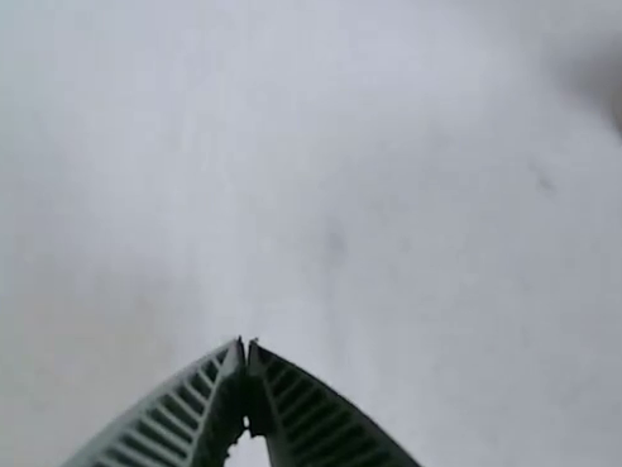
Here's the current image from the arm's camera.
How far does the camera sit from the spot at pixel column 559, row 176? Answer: 208 mm
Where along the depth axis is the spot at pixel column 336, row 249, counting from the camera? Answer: 202 mm
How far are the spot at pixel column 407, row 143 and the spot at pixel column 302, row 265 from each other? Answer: 60 mm
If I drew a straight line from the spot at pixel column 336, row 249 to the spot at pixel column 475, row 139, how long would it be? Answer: 66 mm
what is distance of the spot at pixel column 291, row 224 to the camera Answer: 206 mm
